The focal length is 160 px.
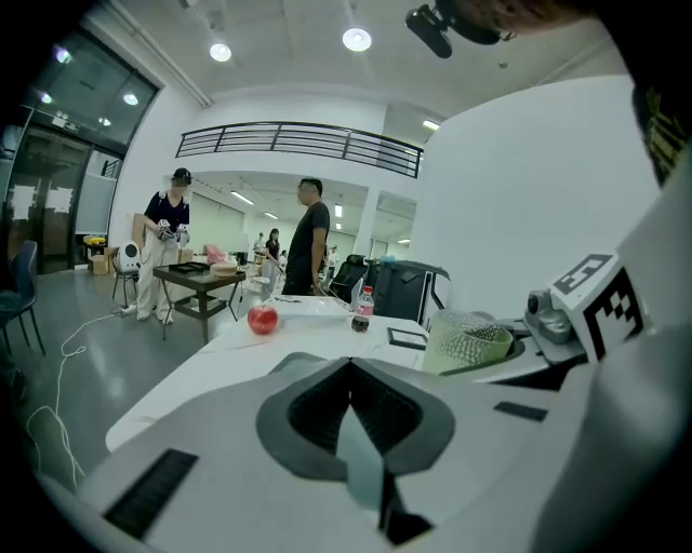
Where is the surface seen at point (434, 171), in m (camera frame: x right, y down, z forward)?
(1.396, -1.742, 2.187)

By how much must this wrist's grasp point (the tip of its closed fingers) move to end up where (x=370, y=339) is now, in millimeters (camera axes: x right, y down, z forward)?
(66, 145, 399)

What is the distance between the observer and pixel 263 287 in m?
3.561

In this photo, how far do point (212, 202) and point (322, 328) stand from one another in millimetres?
7179

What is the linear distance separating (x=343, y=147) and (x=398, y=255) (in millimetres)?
4554

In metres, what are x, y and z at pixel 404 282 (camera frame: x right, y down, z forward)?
(0.487, 0.032, 1.347)

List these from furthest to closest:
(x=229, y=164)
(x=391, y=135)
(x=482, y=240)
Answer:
(x=391, y=135)
(x=229, y=164)
(x=482, y=240)

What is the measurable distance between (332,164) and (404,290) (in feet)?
8.865

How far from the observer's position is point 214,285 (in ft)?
3.314

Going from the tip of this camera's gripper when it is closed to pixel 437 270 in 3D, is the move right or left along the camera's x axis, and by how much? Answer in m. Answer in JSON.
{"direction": "right", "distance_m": 0.811}

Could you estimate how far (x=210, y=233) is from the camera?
16.652 ft

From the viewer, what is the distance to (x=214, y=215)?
5.040 m

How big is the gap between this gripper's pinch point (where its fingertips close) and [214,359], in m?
0.338

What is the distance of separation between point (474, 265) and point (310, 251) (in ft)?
4.830

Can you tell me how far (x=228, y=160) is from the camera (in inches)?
103.85

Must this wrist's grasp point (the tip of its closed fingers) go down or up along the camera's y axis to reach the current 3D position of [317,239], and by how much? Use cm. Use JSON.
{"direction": "up", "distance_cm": 36.4}

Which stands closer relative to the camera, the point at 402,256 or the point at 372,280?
the point at 372,280

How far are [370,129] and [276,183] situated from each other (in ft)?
7.826

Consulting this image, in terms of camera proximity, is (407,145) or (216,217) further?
(216,217)

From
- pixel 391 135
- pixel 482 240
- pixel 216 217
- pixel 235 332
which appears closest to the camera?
pixel 235 332

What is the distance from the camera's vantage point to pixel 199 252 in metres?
4.773

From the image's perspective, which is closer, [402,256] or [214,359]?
[214,359]

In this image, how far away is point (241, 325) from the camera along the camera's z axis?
41.7cm

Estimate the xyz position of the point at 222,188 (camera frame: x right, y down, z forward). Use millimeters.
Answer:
(-3837, -2773, 3919)

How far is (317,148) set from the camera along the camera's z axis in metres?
2.754

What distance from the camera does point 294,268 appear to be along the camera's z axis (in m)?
1.307

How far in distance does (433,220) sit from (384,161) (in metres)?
1.686
